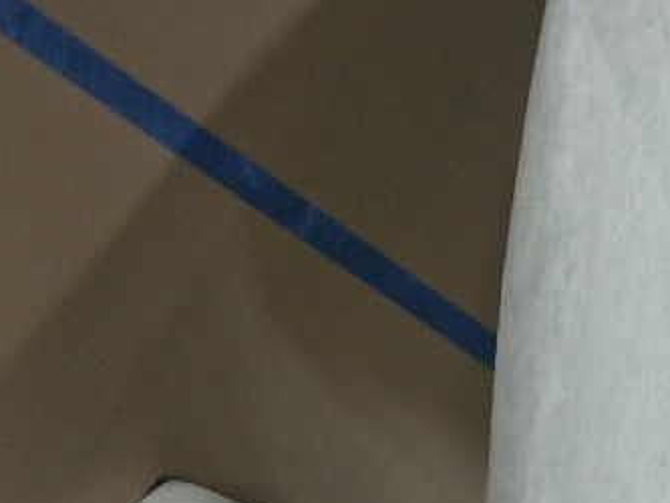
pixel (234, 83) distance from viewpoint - 27.2 cm
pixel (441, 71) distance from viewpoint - 28.2 cm
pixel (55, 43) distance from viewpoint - 26.0 cm
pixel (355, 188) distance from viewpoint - 28.8 cm
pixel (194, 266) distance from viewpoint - 28.8 cm
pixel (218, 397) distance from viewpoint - 29.8 cm
